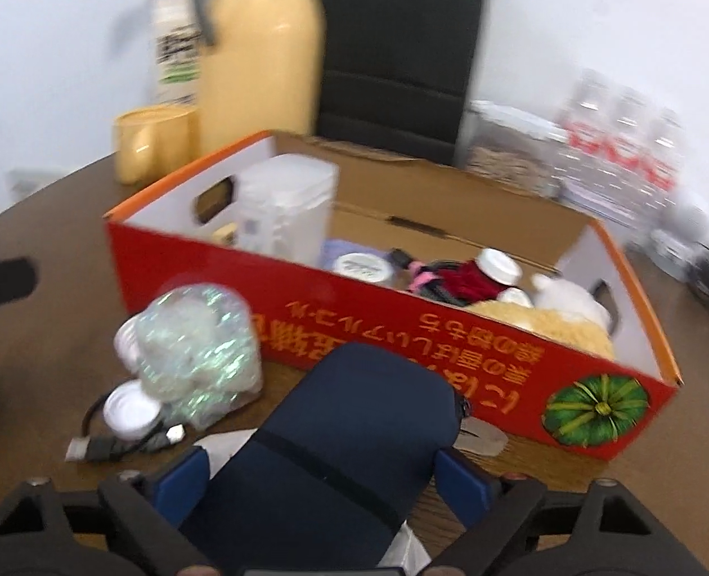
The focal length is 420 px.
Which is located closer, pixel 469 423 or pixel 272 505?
pixel 272 505

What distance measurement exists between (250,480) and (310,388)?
41mm

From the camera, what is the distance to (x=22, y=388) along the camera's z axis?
18.2cm

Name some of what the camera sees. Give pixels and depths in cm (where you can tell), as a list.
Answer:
- navy blue soft case [340, 445]: 13.0 cm
- iridescent crinkly bag [199, 343]: 16.3 cm
- white jar [289, 208]: 22.9 cm
- USB cable [98, 448]
- red cardboard box [379, 332]: 19.5 cm

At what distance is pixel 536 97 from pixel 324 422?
580 mm

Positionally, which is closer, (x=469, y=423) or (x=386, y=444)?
(x=386, y=444)

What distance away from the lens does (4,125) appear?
839 mm

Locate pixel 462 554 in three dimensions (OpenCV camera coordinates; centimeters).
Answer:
(1.9, 4.3, 5.7)

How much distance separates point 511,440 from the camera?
0.210 metres

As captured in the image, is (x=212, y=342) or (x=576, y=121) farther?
(x=576, y=121)

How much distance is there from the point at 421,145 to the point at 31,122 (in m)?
1.016

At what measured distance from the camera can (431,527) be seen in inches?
6.42

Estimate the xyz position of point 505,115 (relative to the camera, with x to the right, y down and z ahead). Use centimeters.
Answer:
(17.4, -20.5, 43.6)

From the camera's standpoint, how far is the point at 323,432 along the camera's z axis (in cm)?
13.2

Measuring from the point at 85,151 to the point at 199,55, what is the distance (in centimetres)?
63.8

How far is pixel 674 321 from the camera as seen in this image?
0.382 m

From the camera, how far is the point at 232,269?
0.198 meters

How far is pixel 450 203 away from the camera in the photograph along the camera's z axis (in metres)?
0.383
